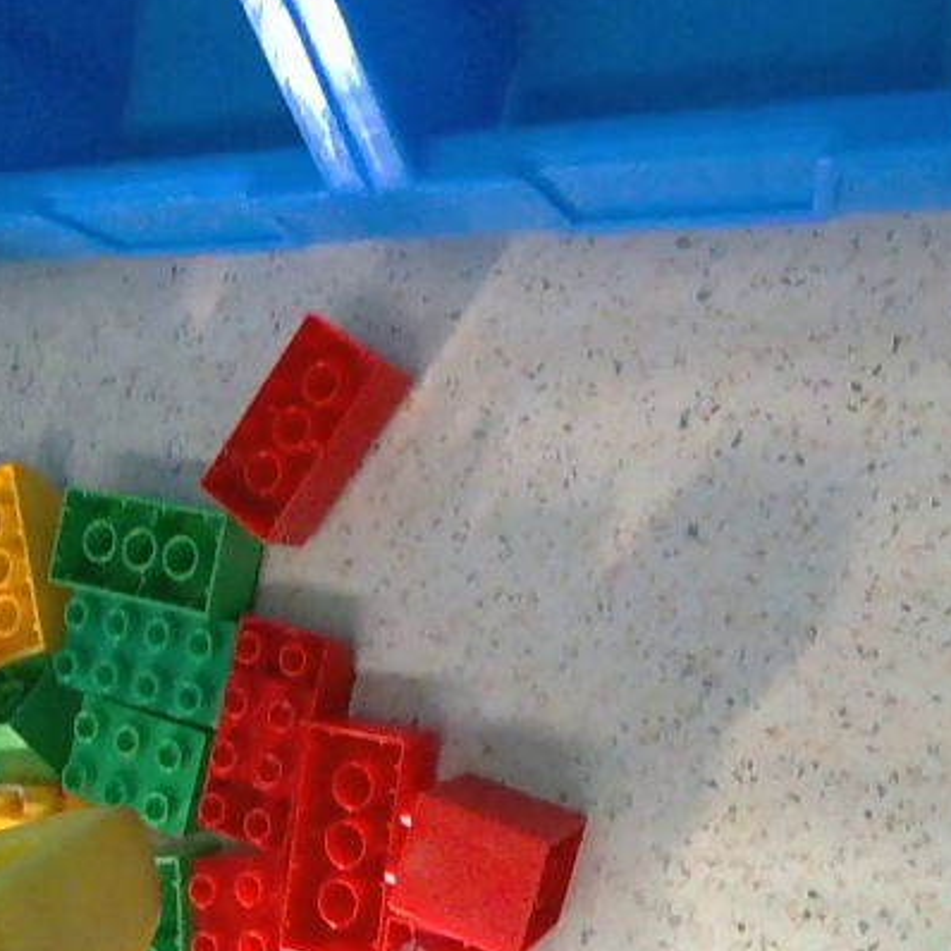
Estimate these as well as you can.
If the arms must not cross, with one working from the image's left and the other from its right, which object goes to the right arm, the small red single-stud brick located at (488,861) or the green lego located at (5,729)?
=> the small red single-stud brick
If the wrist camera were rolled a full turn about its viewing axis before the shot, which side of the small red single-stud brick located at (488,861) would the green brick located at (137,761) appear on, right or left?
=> left
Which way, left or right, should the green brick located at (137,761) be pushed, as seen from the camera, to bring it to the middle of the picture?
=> right
